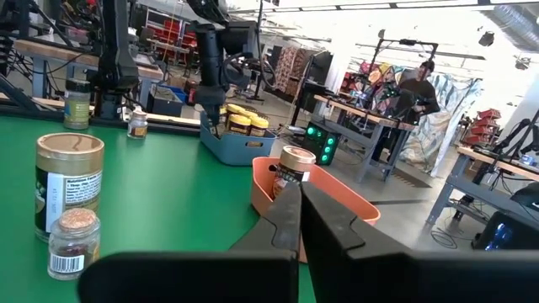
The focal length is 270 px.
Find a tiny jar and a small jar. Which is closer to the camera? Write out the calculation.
Tiny jar: pixel (73, 239), depth ~ 25.2 cm
Small jar: pixel (137, 125), depth ~ 66.2 cm
Comparison: 25.2 < 66.2
Closer: tiny jar
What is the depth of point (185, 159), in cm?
63.0
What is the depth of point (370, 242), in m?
0.06
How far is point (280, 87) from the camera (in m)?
5.03
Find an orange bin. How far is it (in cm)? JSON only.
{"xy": [321, 178], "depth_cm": 52.5}
